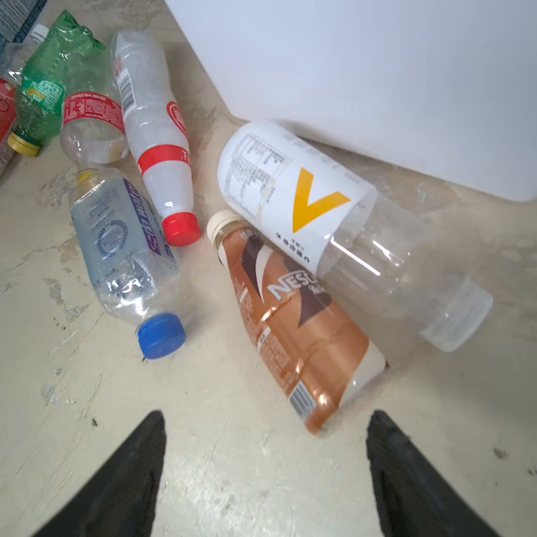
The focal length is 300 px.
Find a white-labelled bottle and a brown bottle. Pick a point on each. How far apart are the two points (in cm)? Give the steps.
White-labelled bottle: pixel (156, 133), depth ≈ 26.6 cm
Brown bottle: pixel (323, 360), depth ≈ 15.9 cm
Offset across the image ≈ 20.1 cm
Depth offset = 26.6 − 15.9 = 10.7 cm
Distance = √(offset across the image² + depth offset²) = √(20.1² + 10.7²) = 22.8 cm
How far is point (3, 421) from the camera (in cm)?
28.7
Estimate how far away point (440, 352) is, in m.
0.20
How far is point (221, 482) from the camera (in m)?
0.21
